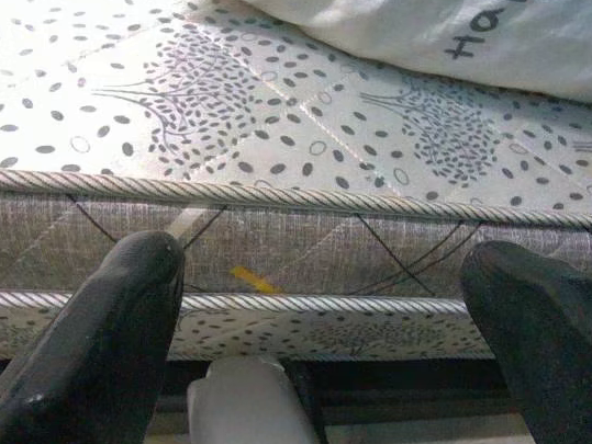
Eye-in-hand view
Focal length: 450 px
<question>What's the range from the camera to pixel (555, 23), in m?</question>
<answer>roughly 0.245m</answer>
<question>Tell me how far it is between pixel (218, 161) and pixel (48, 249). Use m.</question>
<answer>roughly 0.096m</answer>
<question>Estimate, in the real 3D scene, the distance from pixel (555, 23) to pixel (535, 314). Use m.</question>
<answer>roughly 0.235m</answer>
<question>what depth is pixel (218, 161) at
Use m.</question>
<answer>roughly 0.238m</answer>
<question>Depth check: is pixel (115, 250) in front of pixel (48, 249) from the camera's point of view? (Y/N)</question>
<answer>Y</answer>
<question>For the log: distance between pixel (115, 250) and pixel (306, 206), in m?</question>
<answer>roughly 0.155m</answer>
